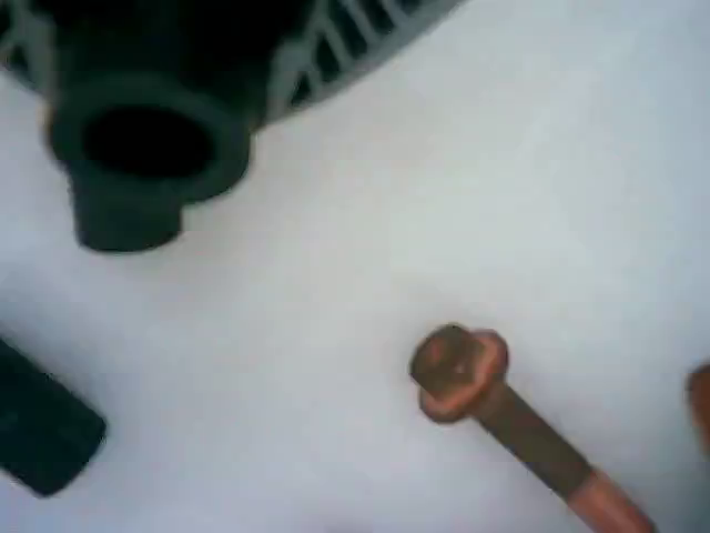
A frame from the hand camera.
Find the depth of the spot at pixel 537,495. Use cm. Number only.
17.1
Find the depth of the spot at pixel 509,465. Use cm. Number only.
17.5
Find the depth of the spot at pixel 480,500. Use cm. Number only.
17.1
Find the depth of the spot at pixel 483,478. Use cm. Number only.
17.4
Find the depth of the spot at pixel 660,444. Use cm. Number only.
17.5
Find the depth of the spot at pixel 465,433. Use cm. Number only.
17.9
